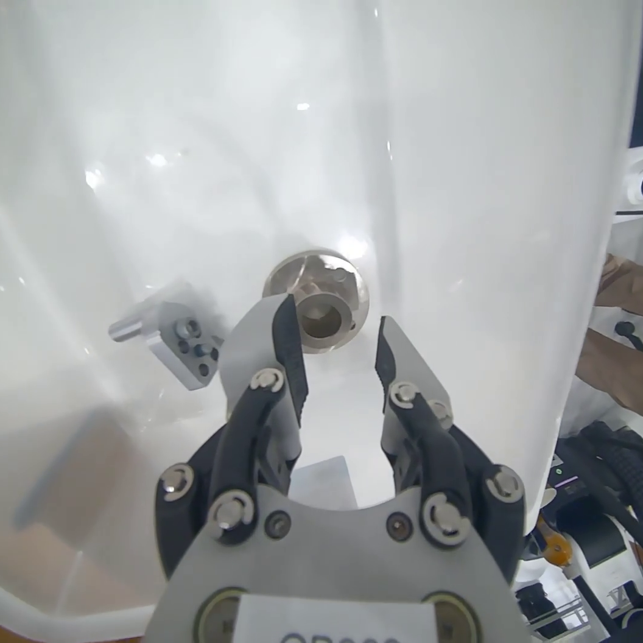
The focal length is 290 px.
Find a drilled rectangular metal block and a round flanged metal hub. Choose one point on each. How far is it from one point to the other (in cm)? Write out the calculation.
Drilled rectangular metal block: pixel (186, 349), depth ≈ 13.4 cm
Round flanged metal hub: pixel (316, 298), depth ≈ 14.0 cm
Difference across the image ≈ 6.5 cm
Depth difference = 14.0 - 13.4 = 0.6 cm
Distance = sqrt(difference across the image^2 + depth difference^2) = sqrt(6.5^2 + 0.6^2) = 6.5 cm
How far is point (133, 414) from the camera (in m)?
0.16
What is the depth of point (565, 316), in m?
0.20
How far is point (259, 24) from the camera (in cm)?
10.6
